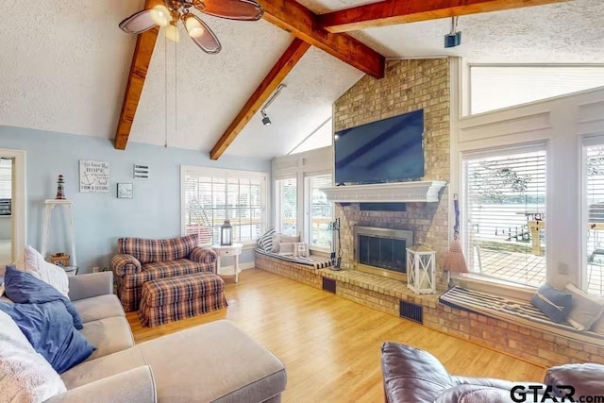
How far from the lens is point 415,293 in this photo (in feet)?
10.4

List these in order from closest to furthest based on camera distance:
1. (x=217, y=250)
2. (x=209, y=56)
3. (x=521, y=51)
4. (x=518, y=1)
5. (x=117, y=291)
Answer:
1. (x=518, y=1)
2. (x=521, y=51)
3. (x=209, y=56)
4. (x=117, y=291)
5. (x=217, y=250)

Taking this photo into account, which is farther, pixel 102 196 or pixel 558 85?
pixel 102 196

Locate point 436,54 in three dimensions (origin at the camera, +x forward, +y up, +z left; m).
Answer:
(3.15, 1.69, -1.54)

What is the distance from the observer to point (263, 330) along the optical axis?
291 centimetres

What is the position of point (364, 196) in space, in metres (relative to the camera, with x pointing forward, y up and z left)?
(3.74, 0.06, -0.85)

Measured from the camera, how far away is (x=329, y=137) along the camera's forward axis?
5.03 metres

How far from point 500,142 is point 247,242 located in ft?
14.7

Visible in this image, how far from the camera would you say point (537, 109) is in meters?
2.61

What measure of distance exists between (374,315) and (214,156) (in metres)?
3.72

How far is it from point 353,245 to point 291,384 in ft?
8.03

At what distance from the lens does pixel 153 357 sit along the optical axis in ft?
5.17

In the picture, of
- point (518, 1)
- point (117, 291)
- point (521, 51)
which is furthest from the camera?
point (117, 291)

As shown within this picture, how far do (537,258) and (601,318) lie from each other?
635mm

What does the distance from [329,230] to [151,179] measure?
10.2ft

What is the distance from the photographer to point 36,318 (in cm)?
148

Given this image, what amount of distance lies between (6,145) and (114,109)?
4.28 ft

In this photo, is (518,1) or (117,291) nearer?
(518,1)

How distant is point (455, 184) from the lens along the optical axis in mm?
3166

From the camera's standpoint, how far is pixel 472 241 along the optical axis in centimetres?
312

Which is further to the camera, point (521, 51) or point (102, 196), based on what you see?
point (102, 196)

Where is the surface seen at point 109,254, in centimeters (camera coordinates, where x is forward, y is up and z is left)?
(411, -79, 287)

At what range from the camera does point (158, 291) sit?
10.1ft
